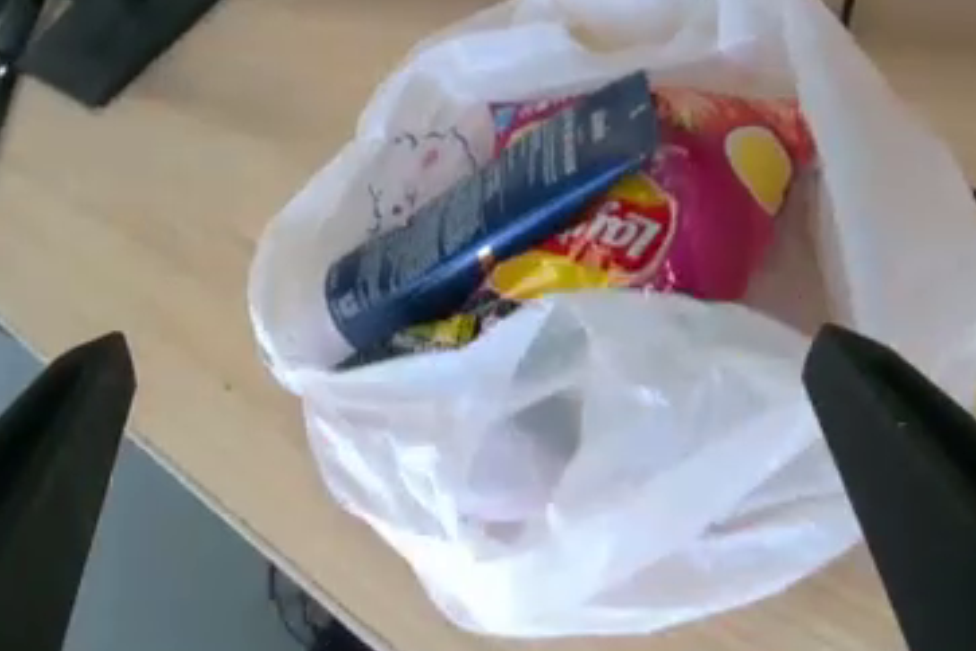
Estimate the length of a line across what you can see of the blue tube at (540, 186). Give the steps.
Actual size ≈ 16.2 cm
Edges: (337, 325), (651, 112)
Size in the image = √((651 - 337)² + (325 - 112)²) = 379 px
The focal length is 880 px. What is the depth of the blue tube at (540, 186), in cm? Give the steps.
Depth = focal length × actual size / size in the image = 880 × 16.2 / 379 = 37.6 cm
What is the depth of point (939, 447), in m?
0.097
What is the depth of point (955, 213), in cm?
28.1
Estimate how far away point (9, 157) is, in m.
0.816
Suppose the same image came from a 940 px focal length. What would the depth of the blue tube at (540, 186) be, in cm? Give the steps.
Depth = focal length × actual size / size in the image = 940 × 16.2 / 379 = 40.2 cm
